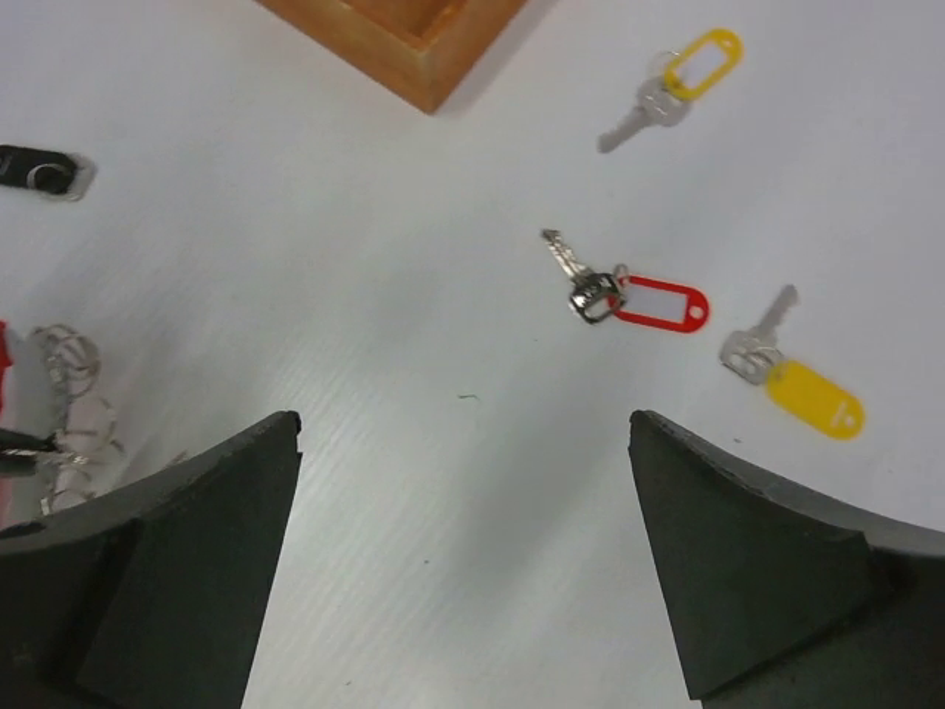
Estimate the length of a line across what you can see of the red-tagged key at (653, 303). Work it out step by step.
Physical size ≈ 4.2 cm
Edge pixels: (624, 294), (708, 320)
Apparent size = √((708 − 624)² + (320 − 294)²) = 88 px
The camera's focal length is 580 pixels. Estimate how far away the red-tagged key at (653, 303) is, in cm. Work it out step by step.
Distance from the camera = focal length × physical size / apparent size = 580 × 4.2 / 88 = 27.7 cm
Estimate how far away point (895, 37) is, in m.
0.30
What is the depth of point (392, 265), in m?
0.28
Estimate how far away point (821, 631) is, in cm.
6.9
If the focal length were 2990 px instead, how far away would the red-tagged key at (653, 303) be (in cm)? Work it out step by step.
Distance from the camera = focal length × physical size / apparent size = 2990 × 4.2 / 88 = 142.7 cm
